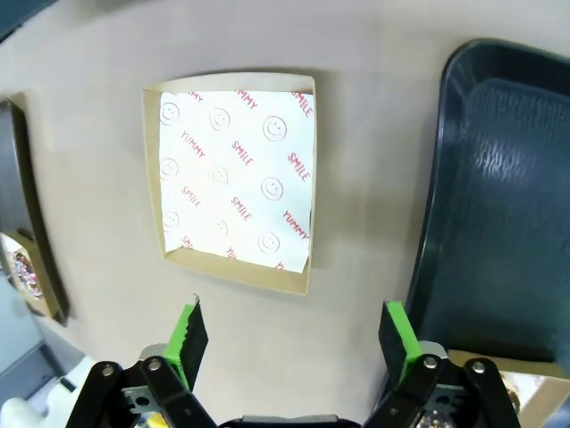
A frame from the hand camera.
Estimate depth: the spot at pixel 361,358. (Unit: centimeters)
25.8cm
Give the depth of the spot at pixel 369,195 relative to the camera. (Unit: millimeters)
209mm
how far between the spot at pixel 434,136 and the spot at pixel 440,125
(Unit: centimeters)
3.0cm
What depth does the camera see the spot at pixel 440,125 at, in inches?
6.0in
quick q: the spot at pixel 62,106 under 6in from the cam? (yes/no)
no
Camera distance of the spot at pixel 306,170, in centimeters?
21.4cm
